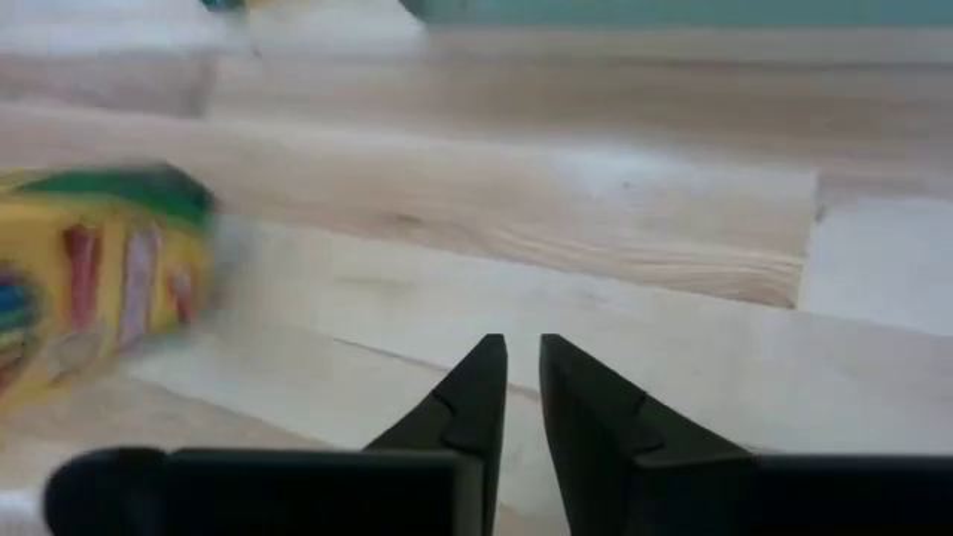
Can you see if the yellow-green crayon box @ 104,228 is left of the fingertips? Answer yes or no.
yes
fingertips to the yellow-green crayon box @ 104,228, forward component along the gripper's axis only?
6.9 centimeters
